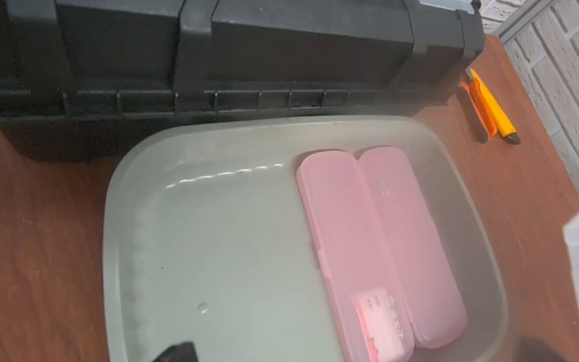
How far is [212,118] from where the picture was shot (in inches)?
11.79

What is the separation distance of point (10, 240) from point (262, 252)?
17.8cm

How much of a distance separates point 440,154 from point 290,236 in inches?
8.08

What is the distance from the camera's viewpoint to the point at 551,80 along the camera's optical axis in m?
0.627

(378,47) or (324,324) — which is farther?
(324,324)

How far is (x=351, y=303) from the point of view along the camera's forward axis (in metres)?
0.325

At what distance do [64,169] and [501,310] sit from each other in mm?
424

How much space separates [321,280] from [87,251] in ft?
0.636

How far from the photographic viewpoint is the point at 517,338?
39.6 cm

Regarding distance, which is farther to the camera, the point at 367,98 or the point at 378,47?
the point at 367,98

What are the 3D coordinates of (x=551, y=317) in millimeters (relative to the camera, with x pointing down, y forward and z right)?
(184, 430, 371)

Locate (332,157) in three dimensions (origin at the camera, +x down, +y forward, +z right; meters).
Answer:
(-0.025, 0.380, 0.050)

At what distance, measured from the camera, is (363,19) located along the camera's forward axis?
252mm

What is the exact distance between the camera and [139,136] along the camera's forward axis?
0.964 ft

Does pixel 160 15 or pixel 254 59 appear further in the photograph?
pixel 254 59

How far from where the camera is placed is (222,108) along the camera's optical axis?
270 millimetres

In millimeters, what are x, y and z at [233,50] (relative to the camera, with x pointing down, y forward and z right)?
(-82, 235, -35)

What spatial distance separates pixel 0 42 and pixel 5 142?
14.7 cm

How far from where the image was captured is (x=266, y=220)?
0.349 metres

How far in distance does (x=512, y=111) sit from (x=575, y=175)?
0.661 ft

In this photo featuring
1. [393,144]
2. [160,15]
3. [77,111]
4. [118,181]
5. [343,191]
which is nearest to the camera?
[160,15]

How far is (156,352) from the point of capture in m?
0.287

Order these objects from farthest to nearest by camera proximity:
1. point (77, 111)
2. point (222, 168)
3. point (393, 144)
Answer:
point (393, 144) > point (222, 168) > point (77, 111)
